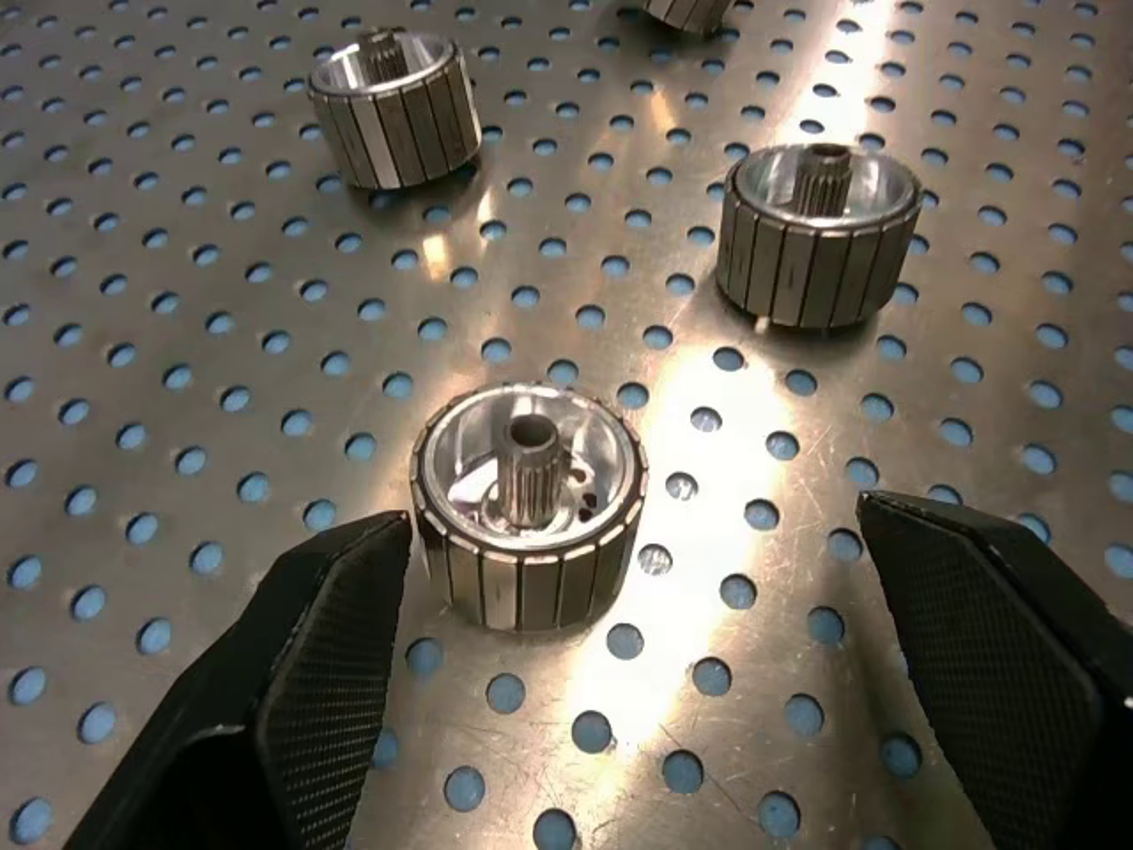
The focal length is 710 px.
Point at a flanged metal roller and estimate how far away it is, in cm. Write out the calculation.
Pixel: (528, 473)
Opposite edges: (529, 383), (529, 629)
Span in pixels = 629 - 383 = 246 px
Physical span ≈ 3.9 cm
Depth = focal length * physical span / span in pixels = 710 * 3.9 / 246 = 11.3 cm
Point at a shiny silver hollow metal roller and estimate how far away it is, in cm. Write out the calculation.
Pixel: (392, 96)
Opposite edges: (324, 130), (468, 81)
Span in pixels = sqrt((468 - 324)^2 + (130 - 81)^2) = 152 px
Physical span ≈ 3.6 cm
Depth = focal length * physical span / span in pixels = 710 * 3.6 / 152 = 16.8 cm
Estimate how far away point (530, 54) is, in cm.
20.2
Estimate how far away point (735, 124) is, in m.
0.184
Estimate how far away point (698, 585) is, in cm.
11.8
